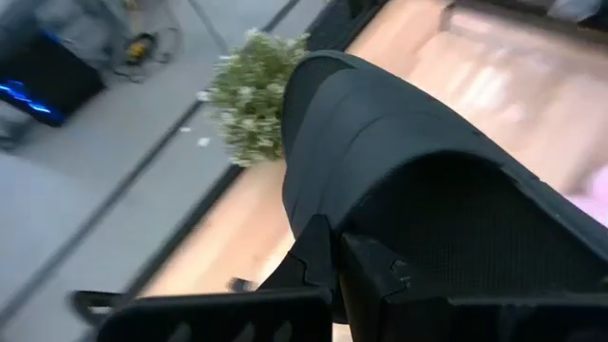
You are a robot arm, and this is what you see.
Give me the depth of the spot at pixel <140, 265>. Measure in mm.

1513 mm

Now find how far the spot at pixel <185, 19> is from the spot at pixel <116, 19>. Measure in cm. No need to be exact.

49 cm

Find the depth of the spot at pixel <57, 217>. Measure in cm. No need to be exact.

178 cm

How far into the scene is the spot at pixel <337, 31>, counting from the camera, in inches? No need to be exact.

25 in

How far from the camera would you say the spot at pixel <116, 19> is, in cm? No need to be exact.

219 cm

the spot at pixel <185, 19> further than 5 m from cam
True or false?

False

